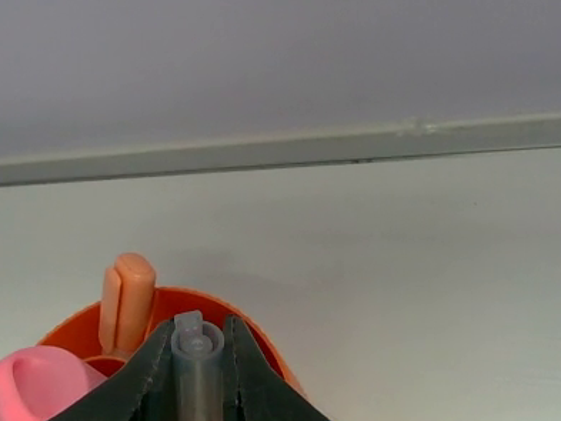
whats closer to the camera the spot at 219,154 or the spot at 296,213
the spot at 296,213

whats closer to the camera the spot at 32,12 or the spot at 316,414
the spot at 316,414

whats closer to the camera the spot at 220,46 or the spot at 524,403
the spot at 524,403

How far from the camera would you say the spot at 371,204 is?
about 37.2 centimeters

